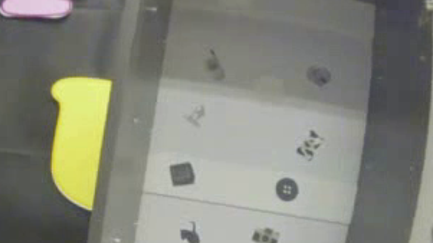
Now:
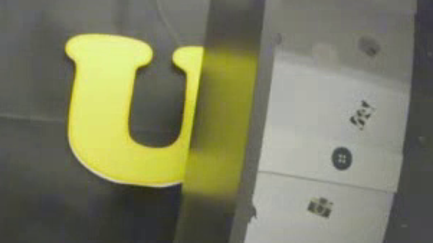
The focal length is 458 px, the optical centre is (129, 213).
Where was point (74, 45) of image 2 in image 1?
[59, 87]
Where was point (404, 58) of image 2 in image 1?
[360, 85]
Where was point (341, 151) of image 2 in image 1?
[286, 182]
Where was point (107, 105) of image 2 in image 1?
[84, 141]
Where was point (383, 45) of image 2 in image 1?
[335, 73]
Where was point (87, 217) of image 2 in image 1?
[65, 241]
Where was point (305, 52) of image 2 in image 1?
[246, 85]
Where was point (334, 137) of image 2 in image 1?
[278, 168]
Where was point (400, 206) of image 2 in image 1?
[351, 236]
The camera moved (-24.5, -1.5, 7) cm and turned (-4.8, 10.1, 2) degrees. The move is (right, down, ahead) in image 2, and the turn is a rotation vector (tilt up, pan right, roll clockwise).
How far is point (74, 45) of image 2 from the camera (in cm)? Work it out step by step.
Match in image 1: (59, 87)
Lens distortion: too large to triangulate
Estimated depth ≈ 90.9 cm
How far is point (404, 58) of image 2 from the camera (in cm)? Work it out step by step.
Match in image 1: (360, 85)
Lens distortion: too large to triangulate
Estimated depth ≈ 73.4 cm
